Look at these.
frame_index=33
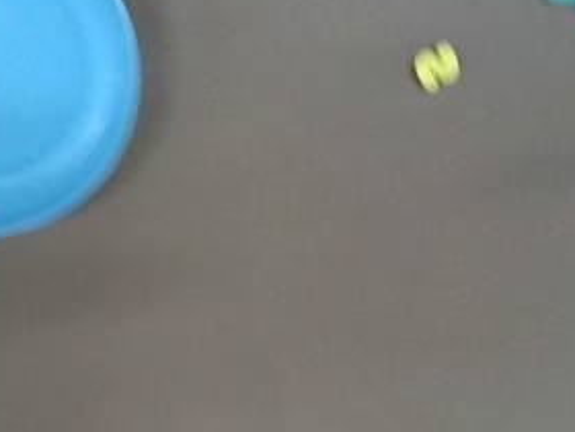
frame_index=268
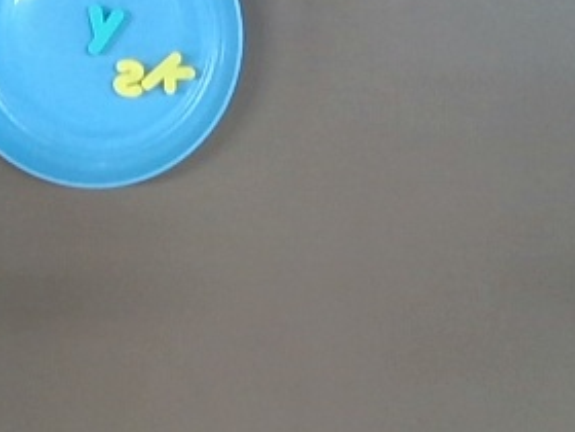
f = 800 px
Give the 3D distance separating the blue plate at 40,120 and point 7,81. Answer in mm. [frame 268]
Around 34mm
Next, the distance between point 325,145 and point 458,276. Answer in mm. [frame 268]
Around 135mm
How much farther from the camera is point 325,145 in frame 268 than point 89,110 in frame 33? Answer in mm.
88mm
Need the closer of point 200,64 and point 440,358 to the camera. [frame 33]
Point 200,64
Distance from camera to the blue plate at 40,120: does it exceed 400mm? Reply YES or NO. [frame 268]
YES
